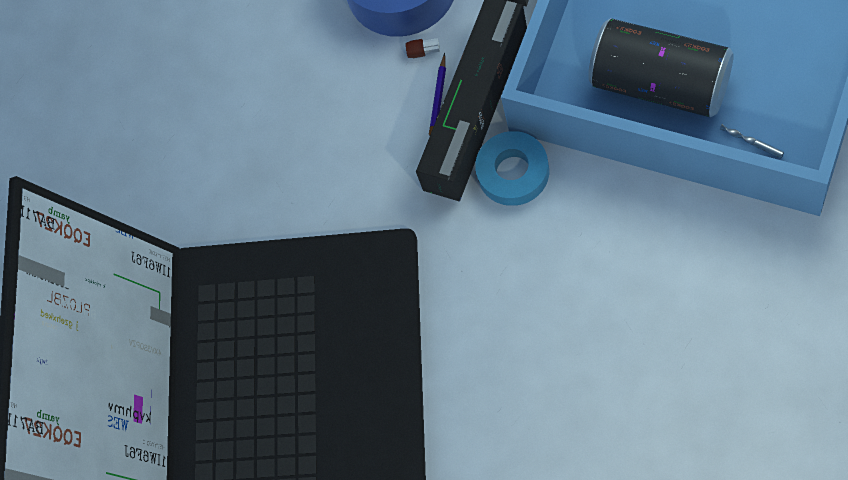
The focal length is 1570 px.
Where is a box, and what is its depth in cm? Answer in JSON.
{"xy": [472, 99], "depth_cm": 146.5}
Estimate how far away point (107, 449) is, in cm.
134.8
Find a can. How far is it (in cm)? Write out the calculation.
Position in the image: (660, 67)
Endpoints: (592, 50), (727, 84)
Apparent size = √((727 - 592)² + (84 - 50)²) = 139 px
Physical size ≈ 12.6 cm
Depth = focal length · physical size / apparent size = 1570 · 12.6 / 139 = 142.3 cm
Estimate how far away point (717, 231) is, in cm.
143.4
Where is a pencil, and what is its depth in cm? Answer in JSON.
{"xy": [438, 93], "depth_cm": 151.8}
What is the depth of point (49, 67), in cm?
160.2
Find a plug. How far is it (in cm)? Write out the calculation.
Position in the image: (421, 47)
Endpoints: (406, 50), (438, 45)
Apparent size = √((438 - 406)² + (50 - 45)²) = 32 px
Physical size ≈ 3.2 cm
Depth = focal length · physical size / apparent size = 1570 · 3.2 / 32 = 157.0 cm
